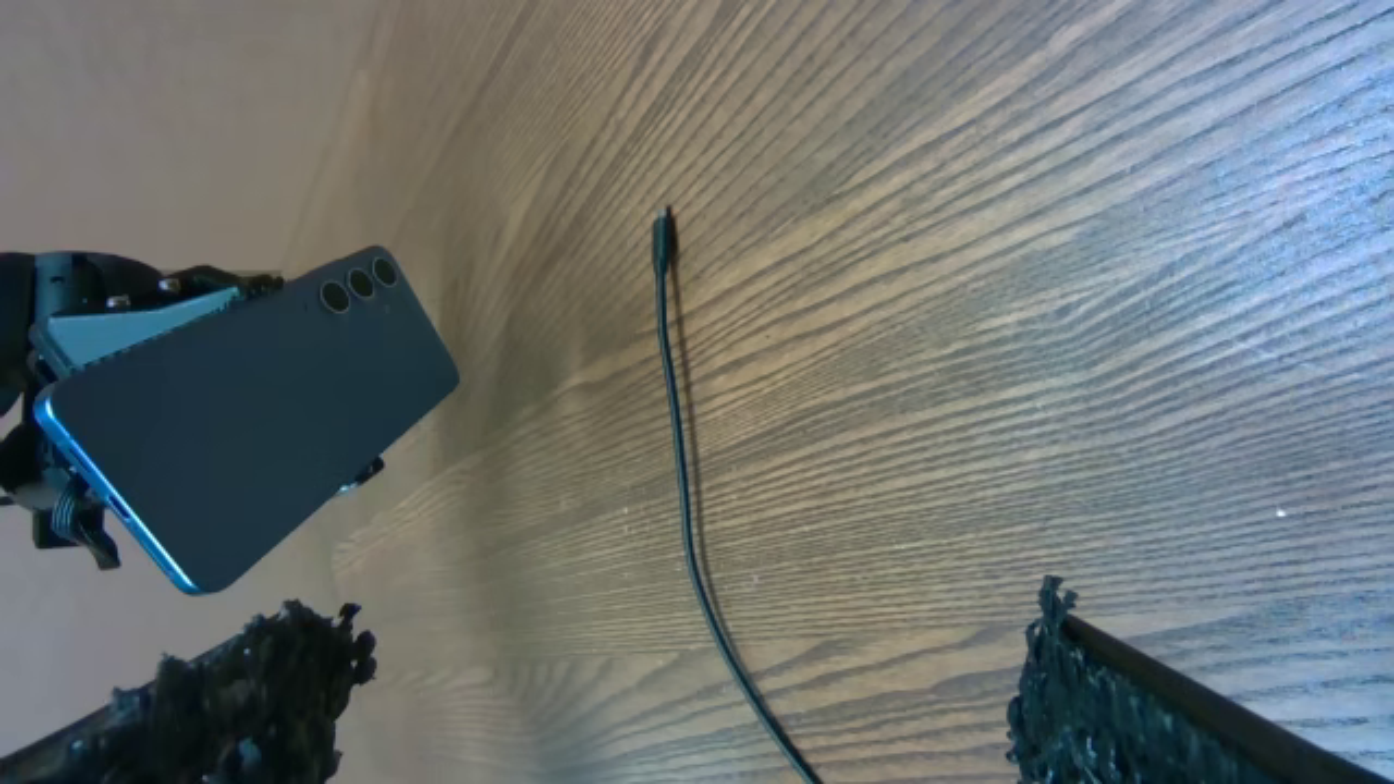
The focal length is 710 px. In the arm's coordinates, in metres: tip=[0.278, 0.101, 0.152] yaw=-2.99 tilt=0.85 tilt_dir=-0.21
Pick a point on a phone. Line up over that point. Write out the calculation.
Phone: at (214, 425)
Spot straight below the gripper: (1106, 447)
Gap right in the picture ~ -0.203 m
Gap up in the picture ~ 0.001 m
Picture right, in the arm's axes = (cos(yaw), sin(yaw)) = (cos(-2.99), sin(-2.99)) = (-0.989, -0.151)
Picture up, in the arm's axes = (-sin(yaw), cos(yaw)) = (0.151, -0.989)
Move = gap right * picture right + gap up * picture up = -0.203 * (-0.989, -0.151) + 0.001 * (0.151, -0.989) = (0.201, 0.030) m
Target = tip + move = (0.278, 0.101) + (0.201, 0.030) = (0.479, 0.131) m
Length of the move = sqrt(0.201**2 + 0.030**2) = 0.203 m
Lined up already (within 0.02 m)? 0.203 >= 0.02, so no
